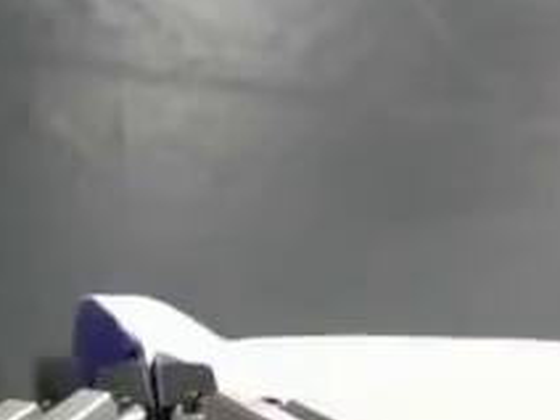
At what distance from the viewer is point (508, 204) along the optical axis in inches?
15.30

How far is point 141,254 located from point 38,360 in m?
0.06

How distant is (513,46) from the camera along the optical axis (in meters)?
0.52

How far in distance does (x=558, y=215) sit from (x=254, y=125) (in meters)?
0.13

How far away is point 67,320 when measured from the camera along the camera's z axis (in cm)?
26.0

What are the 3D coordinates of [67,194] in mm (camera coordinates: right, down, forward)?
(-76, -6, 304)

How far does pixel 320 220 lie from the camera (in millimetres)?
340

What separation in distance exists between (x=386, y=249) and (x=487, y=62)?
19.7cm

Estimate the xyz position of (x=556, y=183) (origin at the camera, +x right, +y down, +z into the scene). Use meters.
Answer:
(0.119, -0.012, 0.414)

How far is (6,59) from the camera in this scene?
358 millimetres

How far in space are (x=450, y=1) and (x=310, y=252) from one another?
0.28 metres

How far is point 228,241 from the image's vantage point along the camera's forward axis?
313mm

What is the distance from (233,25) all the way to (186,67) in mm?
58

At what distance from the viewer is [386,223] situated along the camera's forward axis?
352 mm

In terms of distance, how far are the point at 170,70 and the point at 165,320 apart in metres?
0.16

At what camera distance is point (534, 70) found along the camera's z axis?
50.3 centimetres

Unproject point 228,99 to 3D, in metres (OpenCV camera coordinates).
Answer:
(-0.024, -0.049, 0.386)

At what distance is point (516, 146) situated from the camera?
1.410ft
